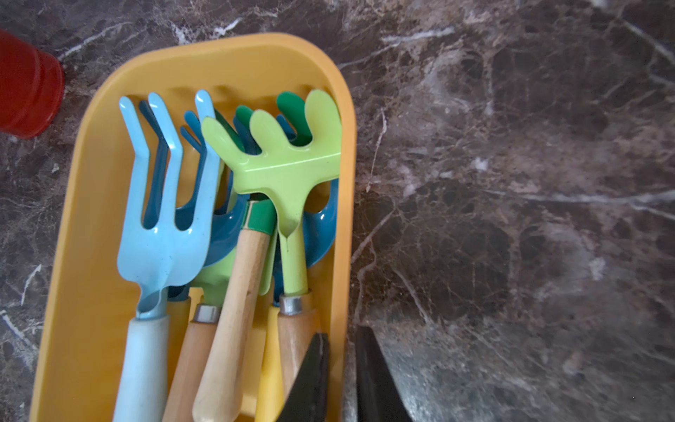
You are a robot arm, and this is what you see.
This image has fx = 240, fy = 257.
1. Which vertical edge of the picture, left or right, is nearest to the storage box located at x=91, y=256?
left
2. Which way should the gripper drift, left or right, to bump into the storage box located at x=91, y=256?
left
